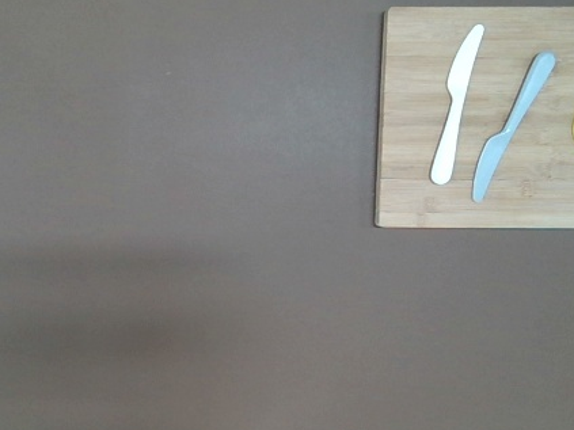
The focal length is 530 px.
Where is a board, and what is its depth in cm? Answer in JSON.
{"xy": [414, 76], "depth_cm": 57.5}
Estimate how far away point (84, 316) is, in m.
0.629
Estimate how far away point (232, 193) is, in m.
0.607
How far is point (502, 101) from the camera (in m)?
0.577
